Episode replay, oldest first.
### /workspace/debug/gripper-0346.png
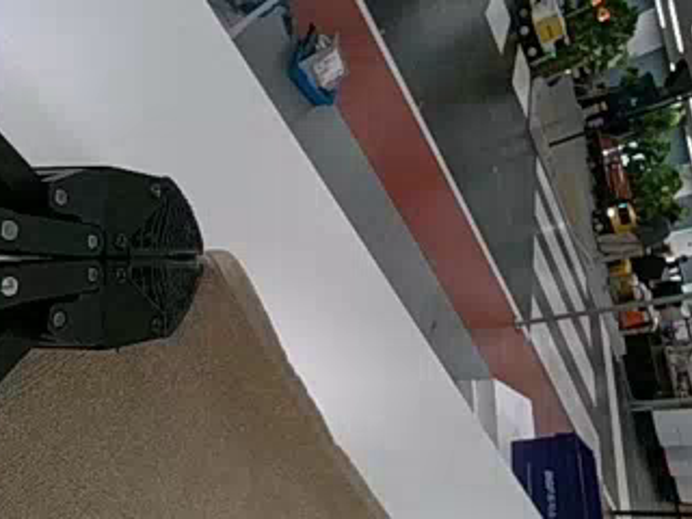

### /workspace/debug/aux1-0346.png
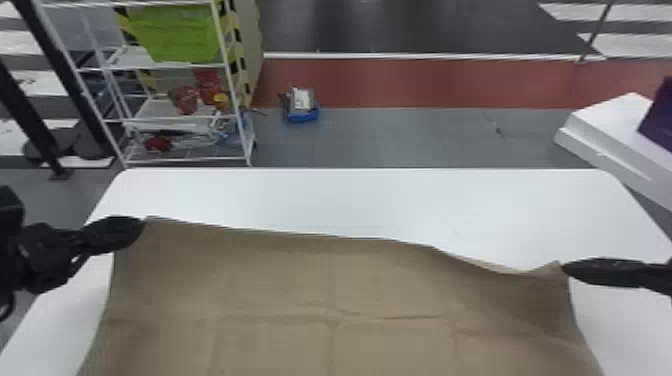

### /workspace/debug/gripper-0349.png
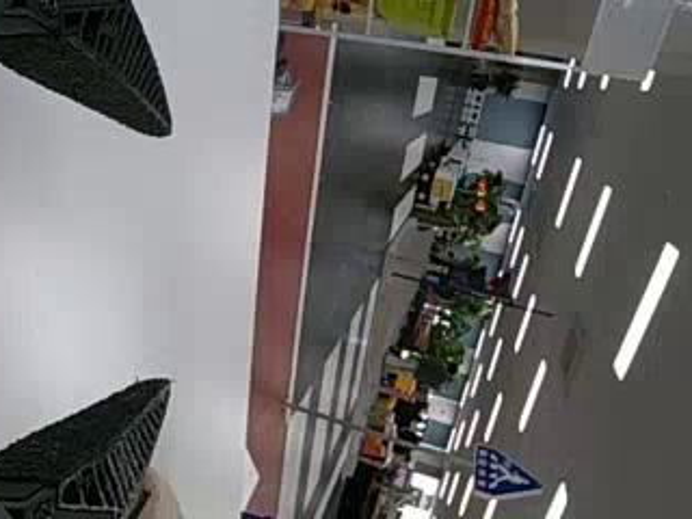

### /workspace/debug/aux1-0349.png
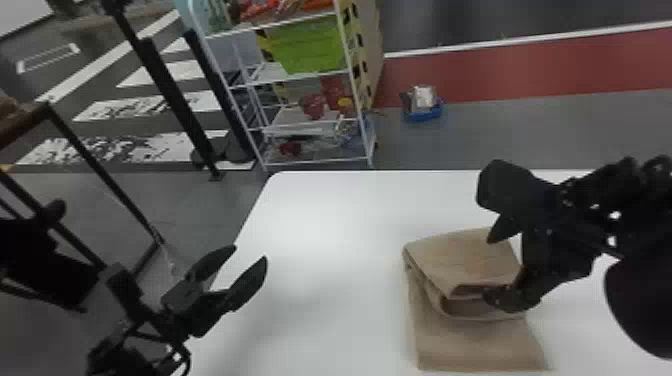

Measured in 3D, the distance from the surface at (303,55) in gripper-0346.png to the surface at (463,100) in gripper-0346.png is 242 cm.
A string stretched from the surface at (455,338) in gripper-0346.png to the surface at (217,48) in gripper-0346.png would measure 243 cm.
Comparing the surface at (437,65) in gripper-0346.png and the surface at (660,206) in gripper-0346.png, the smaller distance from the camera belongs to the surface at (437,65) in gripper-0346.png.
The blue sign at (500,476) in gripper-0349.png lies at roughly 325 cm from the camera.
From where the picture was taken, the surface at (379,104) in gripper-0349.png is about 444 cm away.
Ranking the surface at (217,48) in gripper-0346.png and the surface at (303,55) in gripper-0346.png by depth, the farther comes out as the surface at (303,55) in gripper-0346.png.
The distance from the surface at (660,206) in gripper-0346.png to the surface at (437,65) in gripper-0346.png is 594 cm.
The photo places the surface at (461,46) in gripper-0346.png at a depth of 435 cm.
